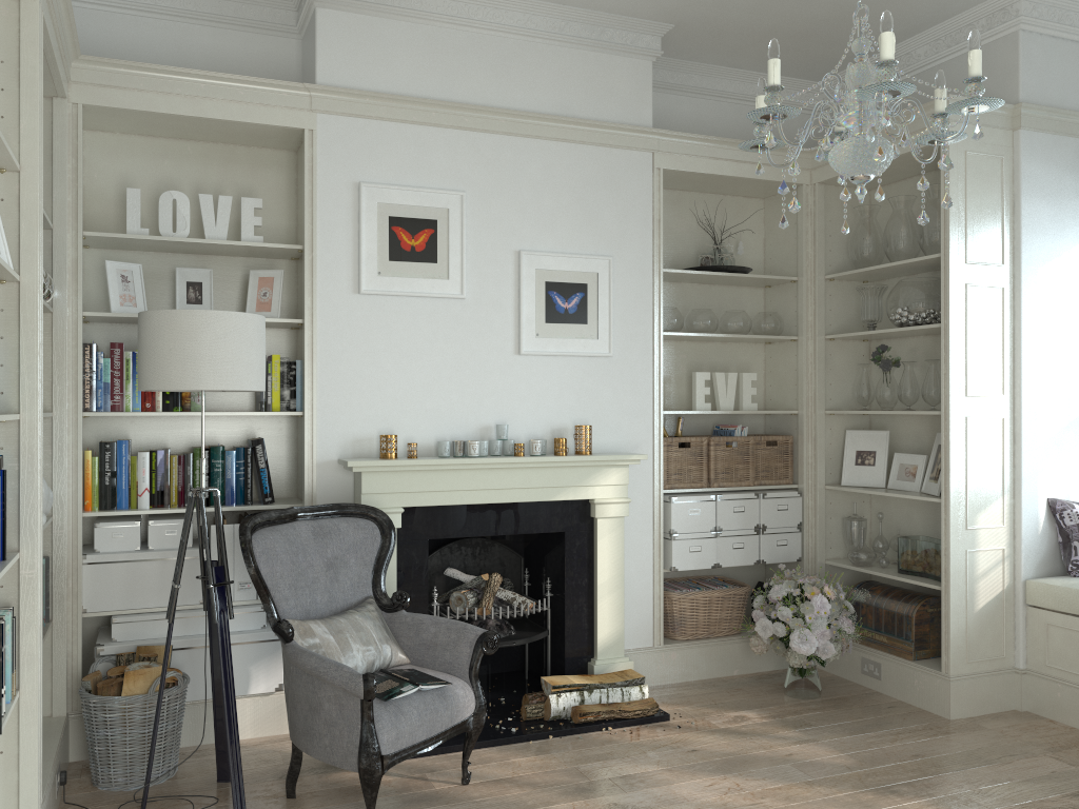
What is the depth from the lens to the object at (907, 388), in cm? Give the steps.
Edge pixels: (909, 361), (909, 409)
True span parallel to the image plane: about 24.5 cm
Span in the image = 409 - 361 = 48 px
Focal length: about 930 px
Distance from the camera = focal length * true span / span in the image = 930 * 24.5 / 48 = 474.7 cm
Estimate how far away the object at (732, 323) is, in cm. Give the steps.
Edge pixels: (718, 323), (751, 323)
True span parallel to the image plane: about 18.2 cm
Span in the image = 751 - 718 = 33 px
Distance from the camera = focal length * true span / span in the image = 930 * 18.2 / 33 = 512.9 cm
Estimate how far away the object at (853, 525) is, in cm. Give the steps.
Edge pixels: (854, 502), (854, 552)
True span parallel to the image plane: about 27.0 cm
Span in the image = 552 - 502 = 50 px
Distance from the camera = focal length * true span / span in the image = 930 * 27.0 / 50 = 502.2 cm
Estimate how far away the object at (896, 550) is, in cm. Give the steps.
Edge pixels: (906, 537), (899, 569)
True span parallel to the image plane: about 17.2 cm
Span in the image = sqrt((906 - 899)^2 + (569 - 537)^2) = 33 px
Distance from the camera = focal length * true span / span in the image = 930 * 17.2 / 33 = 484.7 cm
